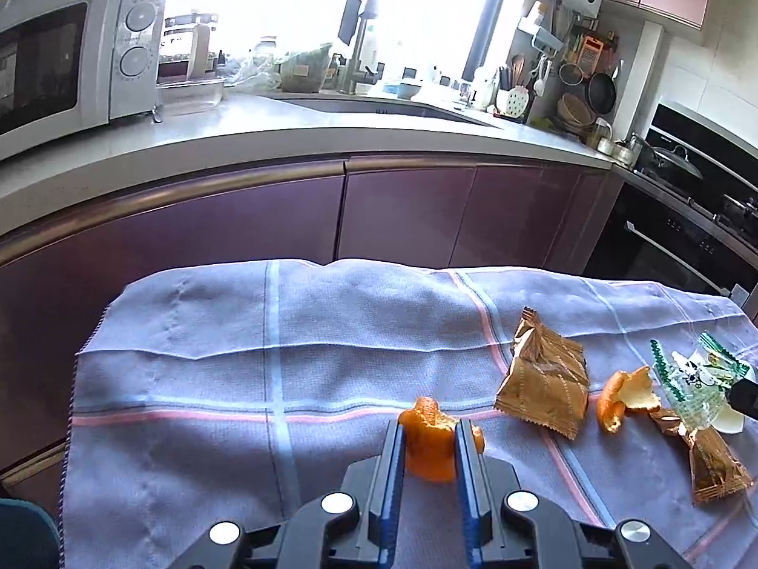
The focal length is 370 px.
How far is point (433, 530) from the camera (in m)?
0.16
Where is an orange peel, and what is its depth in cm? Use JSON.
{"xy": [428, 430], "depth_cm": 12.8}
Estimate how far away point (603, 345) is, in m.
0.33
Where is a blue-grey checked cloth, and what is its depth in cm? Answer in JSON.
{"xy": [229, 392], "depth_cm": 18.0}
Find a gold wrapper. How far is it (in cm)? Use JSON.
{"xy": [542, 389], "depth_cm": 23.5}
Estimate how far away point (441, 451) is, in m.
0.13
